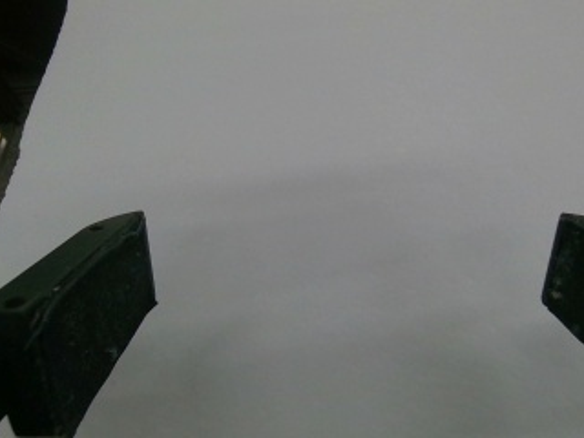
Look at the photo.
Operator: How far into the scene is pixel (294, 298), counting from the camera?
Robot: Looks like 136mm.
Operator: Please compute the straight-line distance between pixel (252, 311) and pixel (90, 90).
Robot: Around 151mm.
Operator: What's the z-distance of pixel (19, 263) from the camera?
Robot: It's roughly 141mm from the lens.
